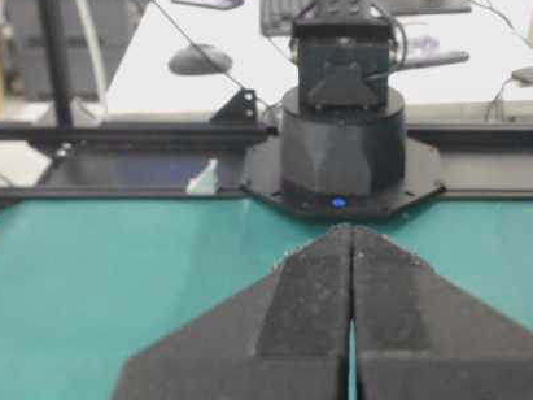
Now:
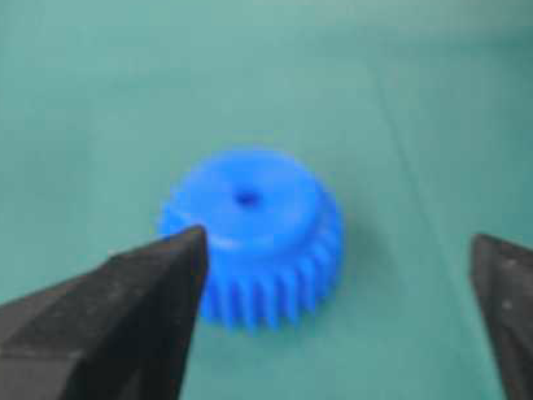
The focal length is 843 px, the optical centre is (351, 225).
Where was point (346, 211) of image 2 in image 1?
out of view
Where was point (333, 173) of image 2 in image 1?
out of view
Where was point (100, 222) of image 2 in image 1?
out of view
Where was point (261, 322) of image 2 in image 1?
out of view
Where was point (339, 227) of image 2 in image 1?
out of view
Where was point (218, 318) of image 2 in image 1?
out of view
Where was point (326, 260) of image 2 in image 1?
out of view
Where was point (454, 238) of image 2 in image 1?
out of view
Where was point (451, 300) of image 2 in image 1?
out of view
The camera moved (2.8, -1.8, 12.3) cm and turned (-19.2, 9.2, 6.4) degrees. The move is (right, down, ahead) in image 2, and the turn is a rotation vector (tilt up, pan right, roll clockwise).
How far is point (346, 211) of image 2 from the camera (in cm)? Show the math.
Match in image 1: out of view, so can't triangulate
Estimated depth ~ 41.4 cm
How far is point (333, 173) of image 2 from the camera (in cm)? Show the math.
Match in image 1: out of view, so can't triangulate
Estimated depth ~ 43.2 cm
